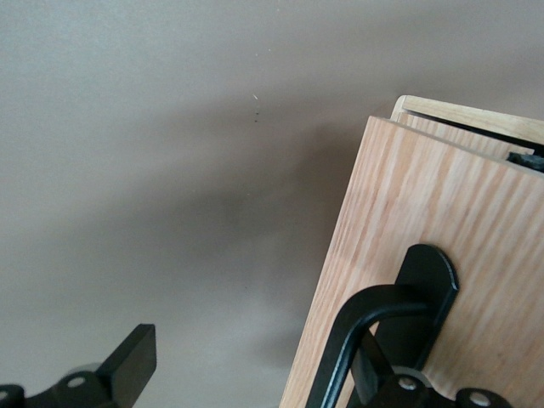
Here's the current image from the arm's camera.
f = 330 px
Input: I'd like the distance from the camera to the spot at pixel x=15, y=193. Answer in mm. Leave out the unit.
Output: 303
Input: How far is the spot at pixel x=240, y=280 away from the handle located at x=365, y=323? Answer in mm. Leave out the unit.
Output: 288
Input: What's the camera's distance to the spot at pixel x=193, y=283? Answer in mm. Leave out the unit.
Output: 395
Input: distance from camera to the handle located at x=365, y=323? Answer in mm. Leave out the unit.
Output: 137
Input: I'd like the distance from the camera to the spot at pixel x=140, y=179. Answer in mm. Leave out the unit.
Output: 327
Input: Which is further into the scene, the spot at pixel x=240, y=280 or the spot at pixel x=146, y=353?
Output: spot at pixel x=240, y=280
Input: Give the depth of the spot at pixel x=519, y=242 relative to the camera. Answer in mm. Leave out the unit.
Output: 114
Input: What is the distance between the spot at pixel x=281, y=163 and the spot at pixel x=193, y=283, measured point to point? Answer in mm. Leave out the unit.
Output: 178
